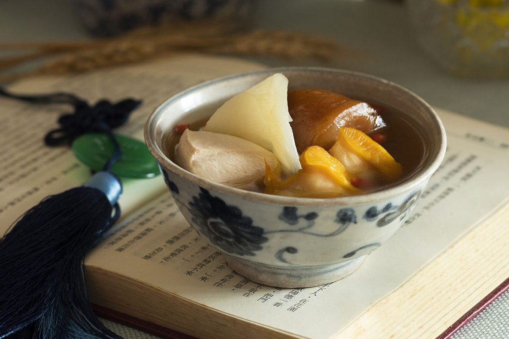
**How long is the bowl foot please?**
about 44 mm

**What's the as-the-crow-flies distance from the bowl foot at (294, 272) to the ceramic bowl at (293, 220)?**
about 32 mm

**Can you estimate how long the green jade pendant is?**
about 39 mm

